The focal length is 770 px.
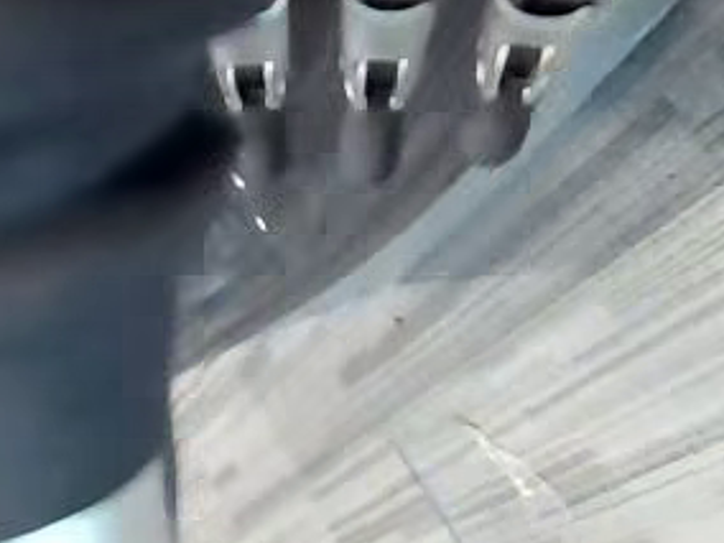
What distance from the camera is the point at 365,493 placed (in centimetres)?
102.7

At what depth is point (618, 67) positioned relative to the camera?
66.2cm

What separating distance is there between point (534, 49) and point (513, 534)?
0.826 meters

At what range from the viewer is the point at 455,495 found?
3.015 ft

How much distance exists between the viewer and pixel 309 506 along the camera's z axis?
1122 mm

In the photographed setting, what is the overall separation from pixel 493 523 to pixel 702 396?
0.310 metres

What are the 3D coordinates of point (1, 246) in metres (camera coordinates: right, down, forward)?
(-0.022, -0.002, 0.047)

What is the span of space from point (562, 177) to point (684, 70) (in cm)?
14.2

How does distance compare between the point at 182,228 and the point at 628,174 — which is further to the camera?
the point at 628,174

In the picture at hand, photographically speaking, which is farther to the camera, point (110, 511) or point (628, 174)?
point (628, 174)

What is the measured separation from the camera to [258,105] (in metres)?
0.130

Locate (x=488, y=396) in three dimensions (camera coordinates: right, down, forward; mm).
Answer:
(137, 138, 848)

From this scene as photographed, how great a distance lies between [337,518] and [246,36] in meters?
1.040

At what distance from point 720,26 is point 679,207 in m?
0.147

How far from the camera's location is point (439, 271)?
84.8 centimetres

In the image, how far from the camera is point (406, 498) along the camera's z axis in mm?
977

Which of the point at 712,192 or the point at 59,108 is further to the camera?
the point at 712,192

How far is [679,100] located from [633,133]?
46 mm

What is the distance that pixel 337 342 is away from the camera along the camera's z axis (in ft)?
3.238

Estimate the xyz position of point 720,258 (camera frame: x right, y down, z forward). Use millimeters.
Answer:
(297, -10, 649)

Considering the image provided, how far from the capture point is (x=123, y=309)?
54 millimetres
